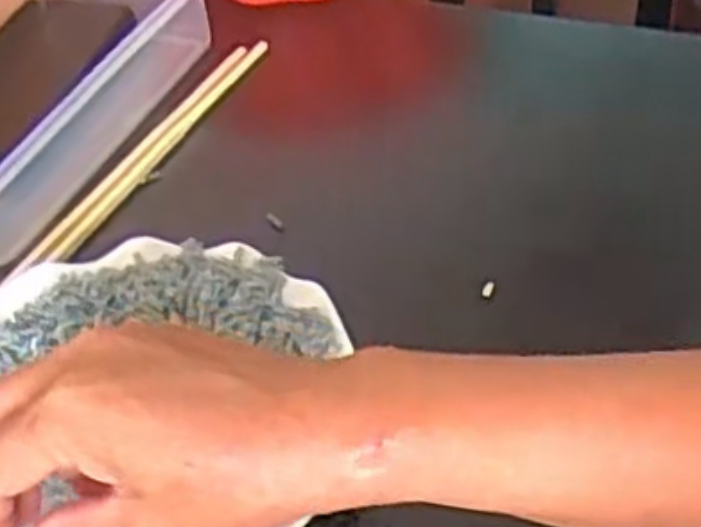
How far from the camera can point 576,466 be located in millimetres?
348

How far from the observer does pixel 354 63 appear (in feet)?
2.328

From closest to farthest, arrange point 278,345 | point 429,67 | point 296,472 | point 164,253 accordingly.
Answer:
1. point 296,472
2. point 278,345
3. point 164,253
4. point 429,67

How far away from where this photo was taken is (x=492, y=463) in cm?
34.7

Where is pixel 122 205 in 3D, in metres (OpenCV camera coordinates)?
(-0.121, -0.031, 0.610)

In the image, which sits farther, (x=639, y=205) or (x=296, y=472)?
(x=639, y=205)

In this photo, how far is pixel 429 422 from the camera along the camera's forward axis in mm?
346

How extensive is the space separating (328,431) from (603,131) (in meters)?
0.309

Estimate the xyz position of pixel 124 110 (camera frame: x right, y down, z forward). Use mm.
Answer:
(-132, -90, 669)

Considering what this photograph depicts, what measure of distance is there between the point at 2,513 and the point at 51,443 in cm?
4.2

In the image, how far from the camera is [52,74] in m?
0.771

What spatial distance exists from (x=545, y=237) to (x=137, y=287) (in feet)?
0.654

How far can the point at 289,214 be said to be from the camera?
59.9 centimetres

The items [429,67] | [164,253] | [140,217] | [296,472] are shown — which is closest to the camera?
[296,472]

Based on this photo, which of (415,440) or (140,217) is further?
(140,217)

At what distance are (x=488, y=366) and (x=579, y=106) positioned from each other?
29.5 cm

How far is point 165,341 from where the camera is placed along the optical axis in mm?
365

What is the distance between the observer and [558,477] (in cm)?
35.0

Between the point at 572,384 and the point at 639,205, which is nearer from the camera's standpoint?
the point at 572,384

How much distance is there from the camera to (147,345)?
360mm

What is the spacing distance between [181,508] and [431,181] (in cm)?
29.2

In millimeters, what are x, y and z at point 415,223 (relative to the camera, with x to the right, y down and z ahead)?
(33, -21, 585)

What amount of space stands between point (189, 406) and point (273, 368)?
0.032 m
